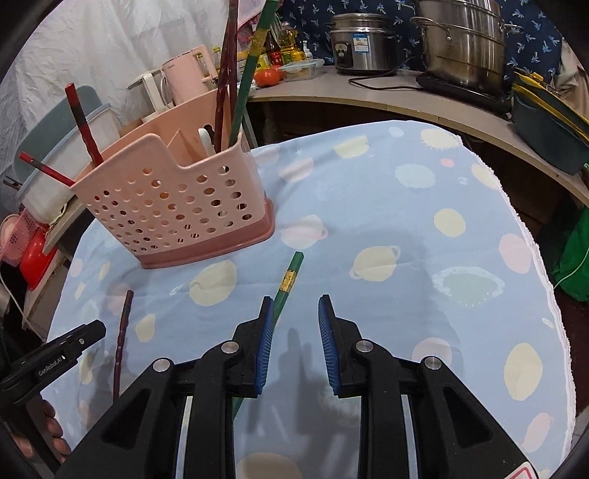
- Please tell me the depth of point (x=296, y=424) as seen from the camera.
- Maybe 12.1 centimetres.
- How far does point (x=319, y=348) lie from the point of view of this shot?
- Close to 15.2 centimetres.
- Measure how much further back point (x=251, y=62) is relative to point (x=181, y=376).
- Point (x=251, y=62) is farther by 3.2 centimetres.
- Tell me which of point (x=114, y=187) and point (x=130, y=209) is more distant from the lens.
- It would be point (x=130, y=209).
